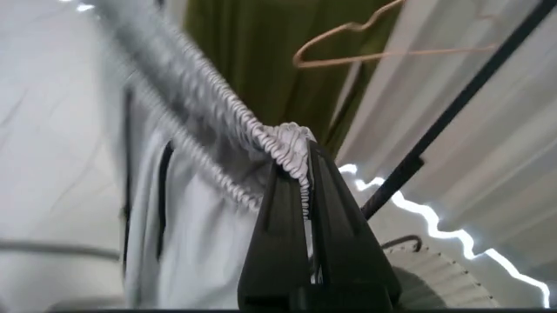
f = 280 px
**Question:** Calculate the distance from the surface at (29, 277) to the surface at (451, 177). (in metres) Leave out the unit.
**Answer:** 1.66

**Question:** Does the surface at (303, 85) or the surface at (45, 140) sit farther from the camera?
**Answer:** surface at (45, 140)

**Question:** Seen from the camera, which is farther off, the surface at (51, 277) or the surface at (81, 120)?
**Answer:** surface at (81, 120)

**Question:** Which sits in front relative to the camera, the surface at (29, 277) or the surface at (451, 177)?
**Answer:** surface at (29, 277)

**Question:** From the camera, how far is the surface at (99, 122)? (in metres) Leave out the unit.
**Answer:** 1.38

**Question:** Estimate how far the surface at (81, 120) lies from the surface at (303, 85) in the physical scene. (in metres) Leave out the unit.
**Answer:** 1.21

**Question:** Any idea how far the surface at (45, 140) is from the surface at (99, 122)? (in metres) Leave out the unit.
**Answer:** 0.23

